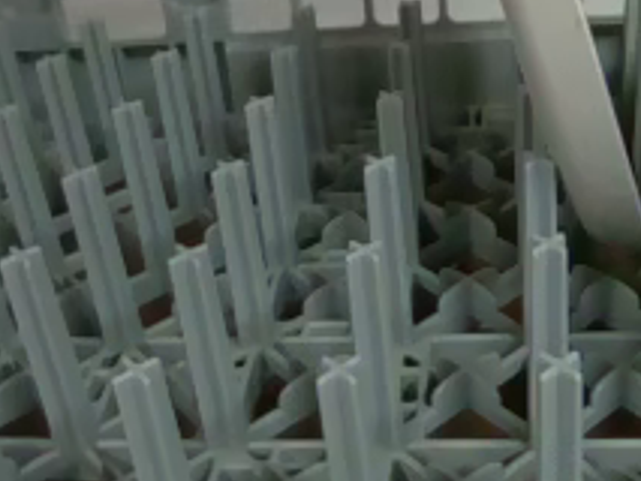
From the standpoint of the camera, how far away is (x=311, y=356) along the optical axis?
1.210 feet

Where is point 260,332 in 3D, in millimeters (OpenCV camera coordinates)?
(-22, 34, 372)

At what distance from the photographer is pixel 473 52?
52.3cm

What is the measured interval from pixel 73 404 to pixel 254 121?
0.154 metres

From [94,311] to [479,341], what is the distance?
6.45 inches

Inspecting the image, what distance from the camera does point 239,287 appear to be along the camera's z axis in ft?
1.217

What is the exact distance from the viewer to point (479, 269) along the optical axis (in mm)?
408

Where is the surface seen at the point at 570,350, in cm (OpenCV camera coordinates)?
(9.3, 4.0, 35.7)

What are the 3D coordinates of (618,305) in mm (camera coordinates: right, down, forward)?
(118, 25, 379)

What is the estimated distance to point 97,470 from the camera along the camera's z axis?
0.339 m

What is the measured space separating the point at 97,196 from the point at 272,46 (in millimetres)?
168

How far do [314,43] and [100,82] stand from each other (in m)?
0.119

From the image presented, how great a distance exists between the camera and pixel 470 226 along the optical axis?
0.439 metres

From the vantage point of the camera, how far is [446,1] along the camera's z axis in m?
0.522

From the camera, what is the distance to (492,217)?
44.5 centimetres

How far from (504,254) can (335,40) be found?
17.1 centimetres

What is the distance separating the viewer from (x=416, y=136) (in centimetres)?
48.9
